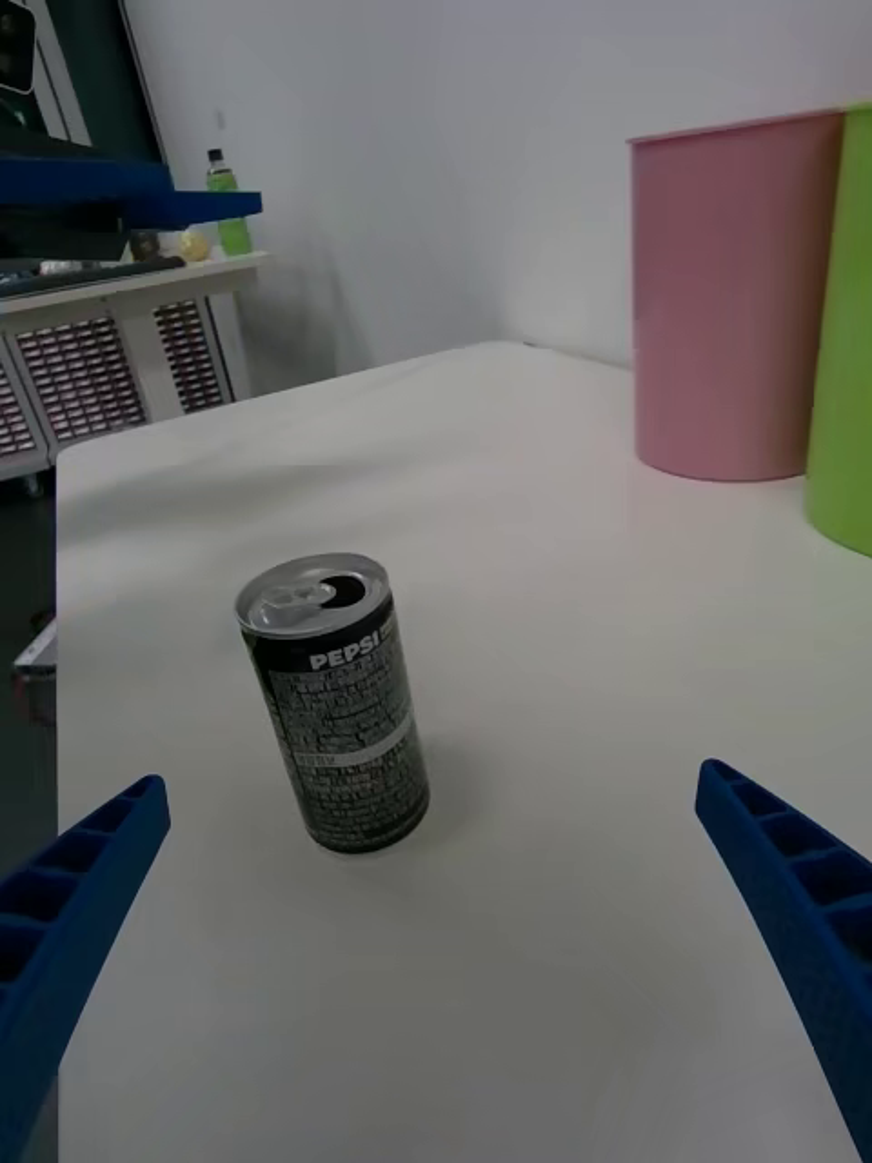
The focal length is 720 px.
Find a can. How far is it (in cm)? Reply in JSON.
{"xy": [340, 705], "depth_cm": 22.9}
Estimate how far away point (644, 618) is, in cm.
38.0
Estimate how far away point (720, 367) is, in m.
0.479
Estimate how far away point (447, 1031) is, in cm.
20.8
